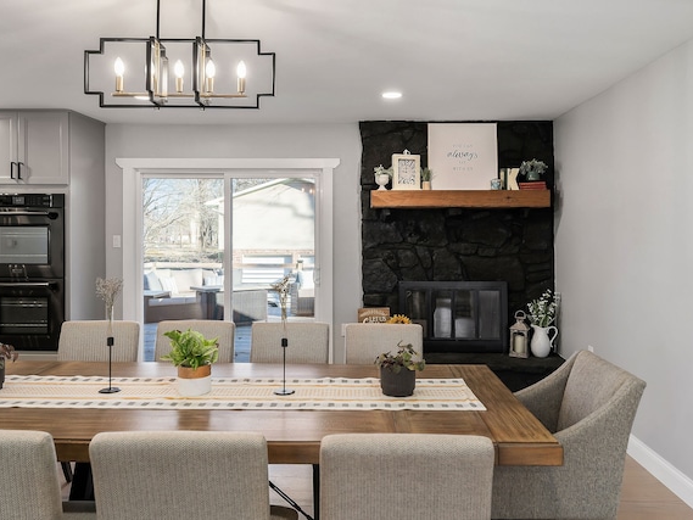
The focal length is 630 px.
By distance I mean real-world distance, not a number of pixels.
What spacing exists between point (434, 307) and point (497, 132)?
5.07 ft

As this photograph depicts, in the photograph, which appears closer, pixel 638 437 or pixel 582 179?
pixel 638 437

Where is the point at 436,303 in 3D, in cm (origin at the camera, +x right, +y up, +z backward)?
(76, -37, -529)

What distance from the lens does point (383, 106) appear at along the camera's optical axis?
4662 millimetres

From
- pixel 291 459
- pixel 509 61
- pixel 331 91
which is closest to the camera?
pixel 291 459

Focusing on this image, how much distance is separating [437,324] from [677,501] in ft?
7.79

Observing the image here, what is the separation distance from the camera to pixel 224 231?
5.43m

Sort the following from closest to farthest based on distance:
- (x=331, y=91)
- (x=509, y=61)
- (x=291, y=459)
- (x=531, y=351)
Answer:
(x=291, y=459), (x=509, y=61), (x=331, y=91), (x=531, y=351)

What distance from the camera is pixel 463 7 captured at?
2.72m

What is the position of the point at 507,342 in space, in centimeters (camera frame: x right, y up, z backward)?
(134, -69, -528)

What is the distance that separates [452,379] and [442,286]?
2611 mm

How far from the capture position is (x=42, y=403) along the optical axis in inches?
88.0

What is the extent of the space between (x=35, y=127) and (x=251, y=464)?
4.16 meters

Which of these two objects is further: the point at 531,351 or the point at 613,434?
the point at 531,351

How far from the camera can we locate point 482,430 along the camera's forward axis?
1955 millimetres

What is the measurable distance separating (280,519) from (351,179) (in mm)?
3706

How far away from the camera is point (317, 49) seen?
130 inches

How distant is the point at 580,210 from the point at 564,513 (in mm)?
3067

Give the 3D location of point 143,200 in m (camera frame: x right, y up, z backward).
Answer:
(-1.78, 0.52, -5.46)

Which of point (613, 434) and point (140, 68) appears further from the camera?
point (140, 68)

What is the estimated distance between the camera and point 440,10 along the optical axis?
2.75 m

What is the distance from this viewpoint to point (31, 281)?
15.7ft

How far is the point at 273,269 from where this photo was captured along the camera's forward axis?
545cm
